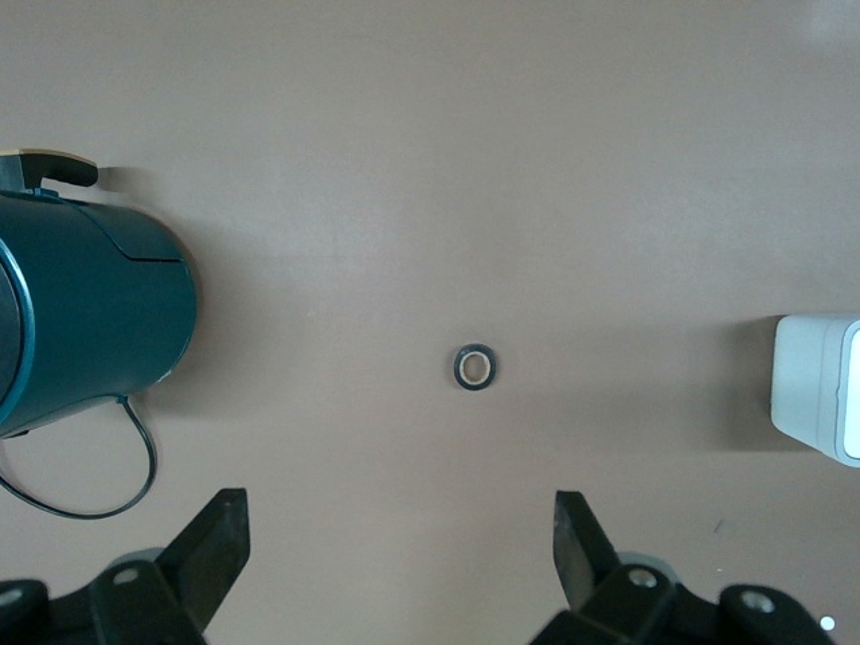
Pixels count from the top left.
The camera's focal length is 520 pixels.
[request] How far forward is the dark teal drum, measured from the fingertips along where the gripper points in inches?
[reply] 10.8
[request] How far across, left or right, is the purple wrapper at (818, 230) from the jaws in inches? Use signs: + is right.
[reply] Not in this picture
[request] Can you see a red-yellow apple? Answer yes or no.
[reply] No
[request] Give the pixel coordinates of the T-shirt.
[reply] No T-shirt visible
